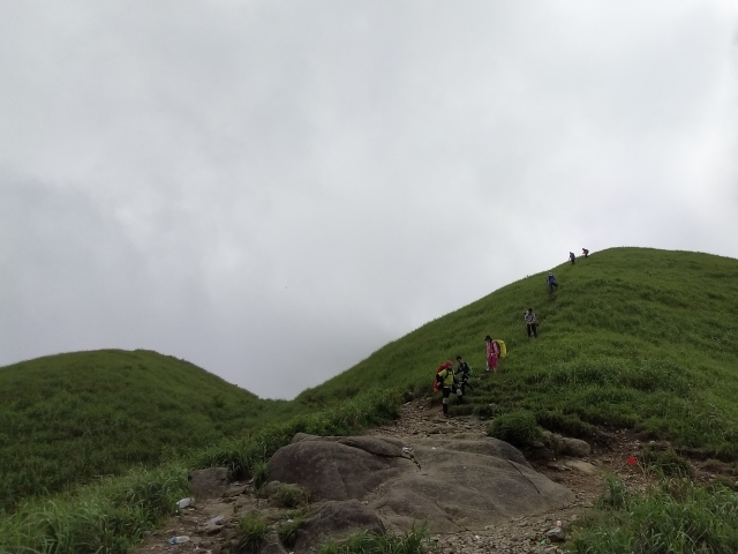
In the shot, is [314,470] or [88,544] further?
[314,470]

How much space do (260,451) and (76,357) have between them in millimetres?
43399

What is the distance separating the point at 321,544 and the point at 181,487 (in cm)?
517

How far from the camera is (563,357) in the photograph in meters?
25.2

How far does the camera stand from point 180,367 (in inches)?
2407

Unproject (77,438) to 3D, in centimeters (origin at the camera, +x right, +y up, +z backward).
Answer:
(-1738, -983, -3857)

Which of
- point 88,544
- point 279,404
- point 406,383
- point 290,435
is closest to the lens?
point 88,544

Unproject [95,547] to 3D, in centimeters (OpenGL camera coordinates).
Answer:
(-443, -447, -1040)

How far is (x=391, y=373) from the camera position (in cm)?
3513

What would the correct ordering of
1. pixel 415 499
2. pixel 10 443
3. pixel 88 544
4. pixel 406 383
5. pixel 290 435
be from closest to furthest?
pixel 88 544, pixel 415 499, pixel 290 435, pixel 406 383, pixel 10 443

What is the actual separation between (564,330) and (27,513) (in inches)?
975

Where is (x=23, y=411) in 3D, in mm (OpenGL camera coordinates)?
(-22172, -8823, -41946)

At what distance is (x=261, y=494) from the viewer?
1344 cm

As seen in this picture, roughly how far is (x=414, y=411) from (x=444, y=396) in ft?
5.15

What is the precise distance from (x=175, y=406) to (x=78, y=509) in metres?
36.7

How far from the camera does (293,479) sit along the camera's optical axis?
13.7m

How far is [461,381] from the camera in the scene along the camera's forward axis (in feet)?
75.5

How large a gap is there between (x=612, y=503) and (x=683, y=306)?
27689mm

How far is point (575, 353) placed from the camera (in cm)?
2554

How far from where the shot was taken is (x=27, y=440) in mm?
38035

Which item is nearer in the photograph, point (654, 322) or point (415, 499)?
point (415, 499)

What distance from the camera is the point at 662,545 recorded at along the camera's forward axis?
344 inches

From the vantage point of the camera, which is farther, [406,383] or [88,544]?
[406,383]
